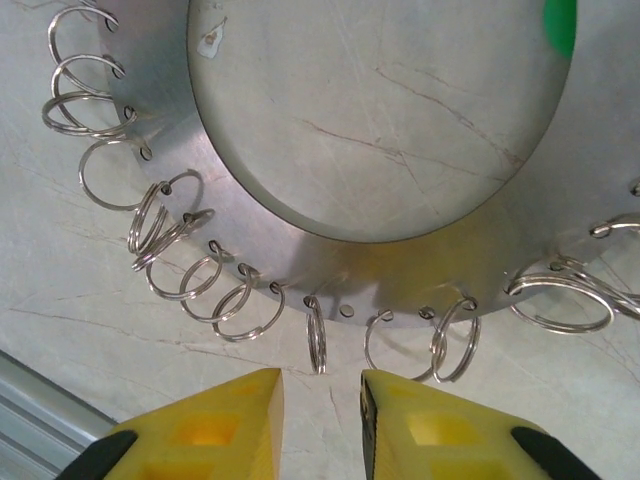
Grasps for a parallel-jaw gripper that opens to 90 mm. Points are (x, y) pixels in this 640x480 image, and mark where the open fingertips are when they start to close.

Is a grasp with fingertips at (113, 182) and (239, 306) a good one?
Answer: Yes

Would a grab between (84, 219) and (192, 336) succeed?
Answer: No

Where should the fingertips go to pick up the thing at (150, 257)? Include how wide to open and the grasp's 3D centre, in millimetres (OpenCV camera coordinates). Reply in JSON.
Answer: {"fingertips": [[112, 184], [226, 311]], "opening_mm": 54, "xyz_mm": [-46, 3, 126]}

